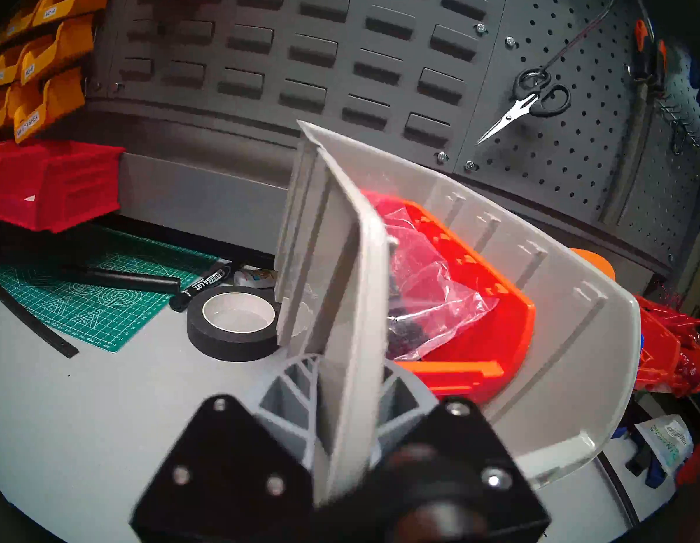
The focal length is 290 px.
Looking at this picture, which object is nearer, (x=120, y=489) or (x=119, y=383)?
(x=120, y=489)

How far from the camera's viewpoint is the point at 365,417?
5.6 cm

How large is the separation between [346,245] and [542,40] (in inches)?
15.47

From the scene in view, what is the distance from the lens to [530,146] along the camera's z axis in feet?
1.049

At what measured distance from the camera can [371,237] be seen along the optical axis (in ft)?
0.241

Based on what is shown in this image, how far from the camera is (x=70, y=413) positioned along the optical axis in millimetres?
164

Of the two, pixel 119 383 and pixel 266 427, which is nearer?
pixel 266 427

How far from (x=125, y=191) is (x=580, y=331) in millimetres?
458

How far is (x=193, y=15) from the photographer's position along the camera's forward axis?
0.260m

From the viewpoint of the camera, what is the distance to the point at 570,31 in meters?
0.259

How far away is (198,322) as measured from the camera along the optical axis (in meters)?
0.274

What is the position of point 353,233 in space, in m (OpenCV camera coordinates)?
(0.001, -0.011, 0.083)

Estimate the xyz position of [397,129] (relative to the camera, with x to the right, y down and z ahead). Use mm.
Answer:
(55, -162, 317)

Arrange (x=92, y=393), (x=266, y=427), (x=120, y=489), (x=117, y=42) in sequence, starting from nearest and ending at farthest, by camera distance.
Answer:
(x=266, y=427), (x=120, y=489), (x=92, y=393), (x=117, y=42)

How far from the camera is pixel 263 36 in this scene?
0.275 m

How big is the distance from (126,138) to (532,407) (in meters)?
0.508

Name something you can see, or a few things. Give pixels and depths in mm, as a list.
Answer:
- orange-red bin (474, 308): 166 mm
- black tape roll (234, 325): 292 mm

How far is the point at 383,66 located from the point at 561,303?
11.44 inches
